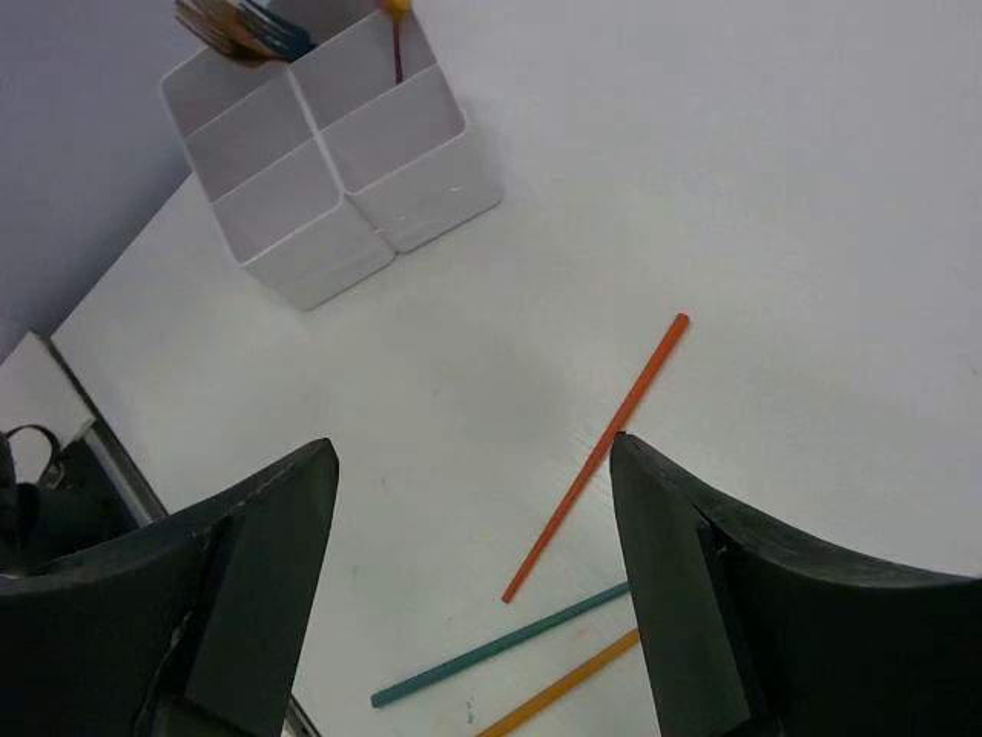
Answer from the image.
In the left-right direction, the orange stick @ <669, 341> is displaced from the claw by 10.5 cm to the right.
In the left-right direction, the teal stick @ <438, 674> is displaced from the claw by 2.4 cm to the left.
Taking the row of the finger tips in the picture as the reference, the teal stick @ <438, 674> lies below it.
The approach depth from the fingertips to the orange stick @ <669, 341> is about 15.2 cm.
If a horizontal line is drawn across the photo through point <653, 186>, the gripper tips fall below it.
